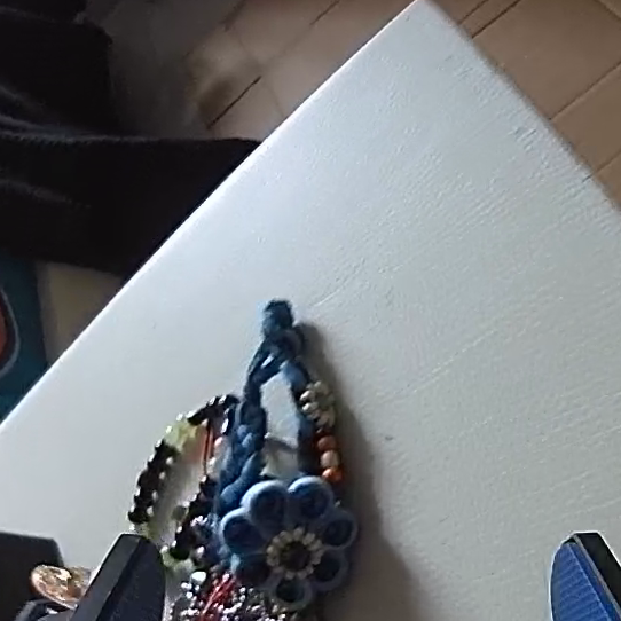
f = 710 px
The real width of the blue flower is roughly 1.5in.
